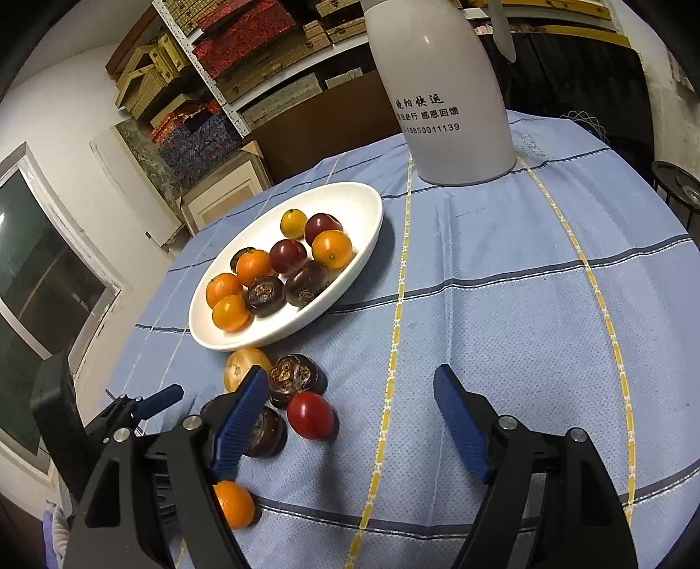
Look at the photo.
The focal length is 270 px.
Distance of the spot at pixel (382, 303) from the lens?
(1) 40.0cm
(2) 21.5cm
=> (2)
What's the length of the vector from the spot at pixel (470, 388) to the spot at pixel (518, 106)?
(1) 109.2cm
(2) 69.7cm
=> (1)
Okay, the spot at pixel (331, 272) versus the spot at pixel (484, 354): which one's closer to the camera?
(1) the spot at pixel (484, 354)
(2) the spot at pixel (331, 272)
=> (1)
What's the z-distance of the spot at pixel (518, 106) from the camera?
(1) 21.7cm
(2) 12.3cm
(3) 67.2cm
(4) 38.2cm
=> (3)
